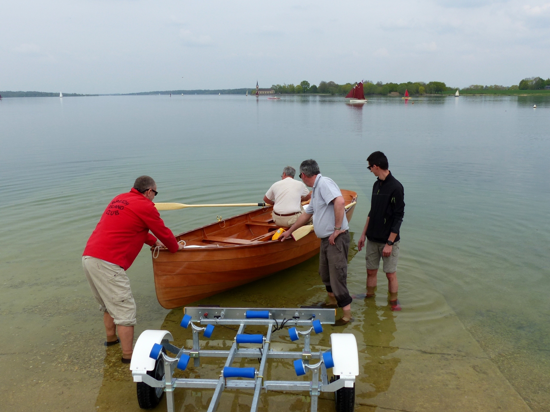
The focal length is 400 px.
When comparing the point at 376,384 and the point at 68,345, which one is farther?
the point at 68,345

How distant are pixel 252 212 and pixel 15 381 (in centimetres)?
477

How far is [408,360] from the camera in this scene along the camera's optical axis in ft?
14.5

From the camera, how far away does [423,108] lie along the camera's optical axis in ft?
195

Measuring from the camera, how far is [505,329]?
5082 mm

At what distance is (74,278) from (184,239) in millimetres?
1990

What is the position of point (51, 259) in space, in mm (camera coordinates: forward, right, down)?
(7336, -4047, 962)

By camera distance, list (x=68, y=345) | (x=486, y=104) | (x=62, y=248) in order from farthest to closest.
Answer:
(x=486, y=104) → (x=62, y=248) → (x=68, y=345)

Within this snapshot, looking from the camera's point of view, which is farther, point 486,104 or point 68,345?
point 486,104

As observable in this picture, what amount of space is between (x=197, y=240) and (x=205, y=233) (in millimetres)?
268

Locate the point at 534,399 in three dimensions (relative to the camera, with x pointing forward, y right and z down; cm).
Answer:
(380, 244, 182)

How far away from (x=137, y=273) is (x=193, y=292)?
180 centimetres

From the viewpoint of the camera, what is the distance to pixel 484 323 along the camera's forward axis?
17.2ft

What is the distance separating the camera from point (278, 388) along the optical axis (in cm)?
320

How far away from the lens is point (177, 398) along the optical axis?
3834mm

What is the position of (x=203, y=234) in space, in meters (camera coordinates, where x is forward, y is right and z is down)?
(6.74, -1.18, 0.48)

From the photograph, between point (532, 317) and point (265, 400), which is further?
point (532, 317)

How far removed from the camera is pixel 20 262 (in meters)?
7.15

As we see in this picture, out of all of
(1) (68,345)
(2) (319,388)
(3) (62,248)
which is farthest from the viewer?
(3) (62,248)

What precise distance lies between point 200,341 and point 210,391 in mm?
943

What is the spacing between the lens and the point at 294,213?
677cm

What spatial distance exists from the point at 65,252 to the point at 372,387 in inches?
245

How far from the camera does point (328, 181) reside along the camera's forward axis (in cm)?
484
